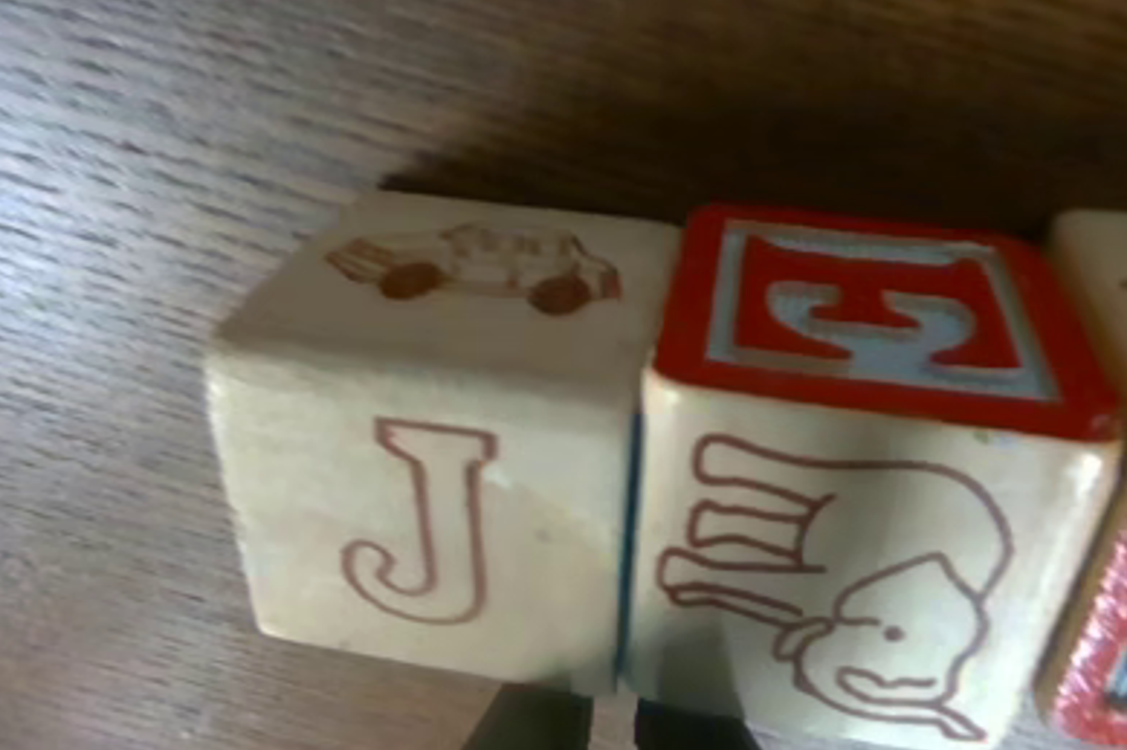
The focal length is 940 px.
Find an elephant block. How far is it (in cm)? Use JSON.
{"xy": [885, 406], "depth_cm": 5.7}
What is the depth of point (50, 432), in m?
0.115
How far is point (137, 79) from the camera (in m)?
0.088
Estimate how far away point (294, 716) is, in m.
0.136
